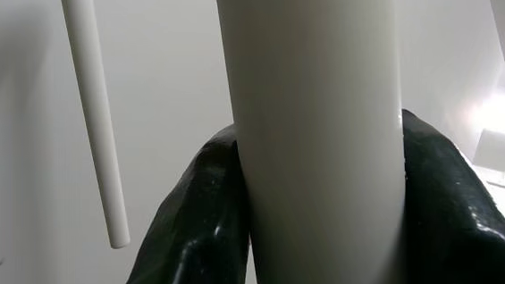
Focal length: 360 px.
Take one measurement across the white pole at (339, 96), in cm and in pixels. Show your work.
True size ≈ 3.0 cm
Opposite edges: (232, 103), (399, 93)
Apparent size = sqrt((399 - 232)^2 + (103 - 93)^2) = 167 px
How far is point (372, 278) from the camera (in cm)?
6.3
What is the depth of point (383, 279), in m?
0.06
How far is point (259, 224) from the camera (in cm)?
6.8
